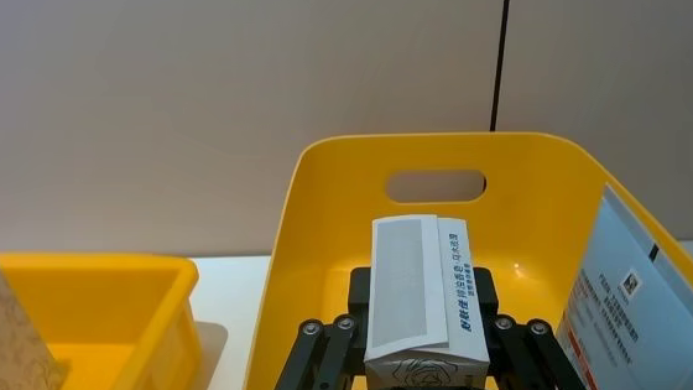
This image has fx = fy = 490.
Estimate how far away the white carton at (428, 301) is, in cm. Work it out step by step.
True size ≈ 3.3 cm
Edge pixels: (369, 302), (478, 301)
Size in the image = √((478 - 369)² + (302 - 301)²) = 109 px
Distance = focal length × true size / size in the image = 490 × 3.3 / 109 = 14.8 cm
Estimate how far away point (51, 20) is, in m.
0.320
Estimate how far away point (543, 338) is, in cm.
14.4
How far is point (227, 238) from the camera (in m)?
0.421
